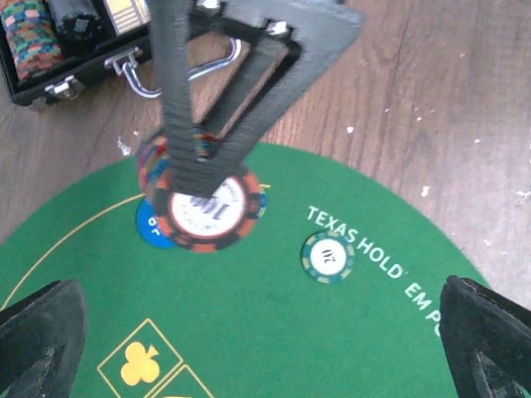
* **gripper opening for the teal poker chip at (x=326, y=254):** 4.1 cm
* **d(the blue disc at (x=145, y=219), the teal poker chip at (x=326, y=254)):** 15.1 cm
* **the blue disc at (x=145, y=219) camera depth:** 32.8 cm
